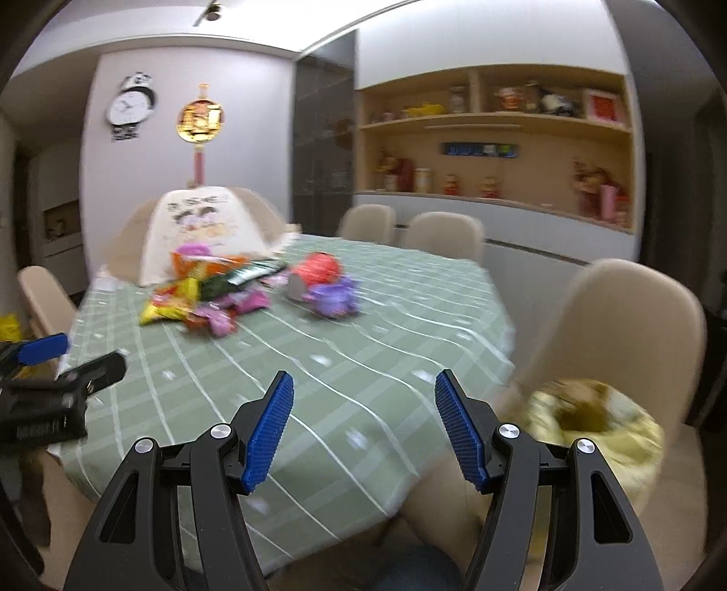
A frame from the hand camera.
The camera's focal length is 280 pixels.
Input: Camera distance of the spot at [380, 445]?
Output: 0.215 m
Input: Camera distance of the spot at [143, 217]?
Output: 0.670 m
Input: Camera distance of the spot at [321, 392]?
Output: 0.249 m
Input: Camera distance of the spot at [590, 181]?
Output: 0.974 m
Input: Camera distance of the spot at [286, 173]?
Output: 2.255 m
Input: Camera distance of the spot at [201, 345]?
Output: 0.313 m
